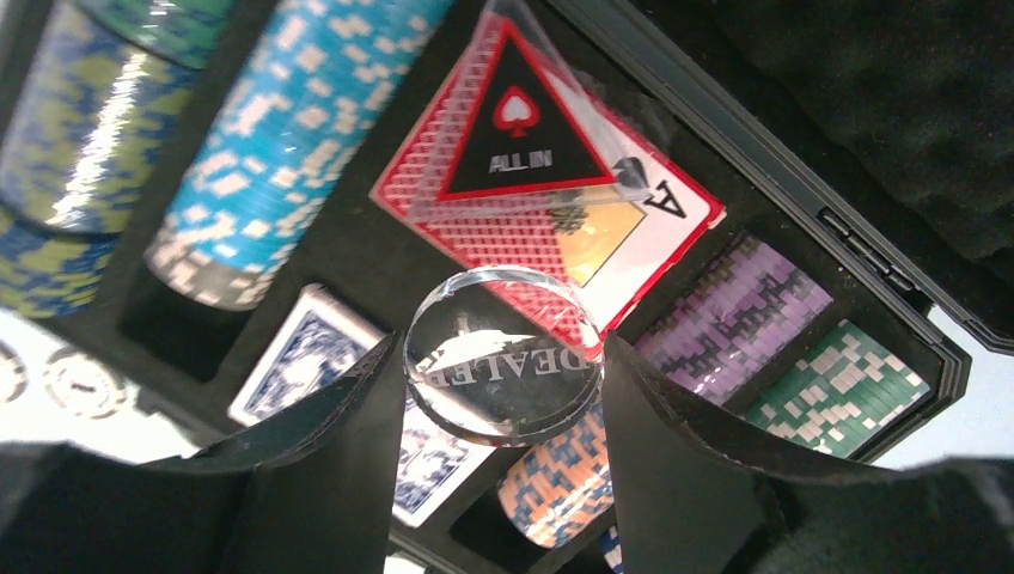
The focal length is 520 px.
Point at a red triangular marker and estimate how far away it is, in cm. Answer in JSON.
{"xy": [526, 152], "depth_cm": 14.5}
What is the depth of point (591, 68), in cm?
15.5
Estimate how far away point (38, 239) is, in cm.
16.7
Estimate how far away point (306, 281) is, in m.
0.182
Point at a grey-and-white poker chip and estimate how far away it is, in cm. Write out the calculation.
Position in the image: (86, 389)
Edge pixels: (47, 366), (122, 408)
Size in pixels = √((122 - 47)² + (408 - 366)²) = 86 px
Real size ≈ 4.2 cm
Depth = focal length × real size / size in pixels = 520 × 4.2 / 86 = 25.4 cm
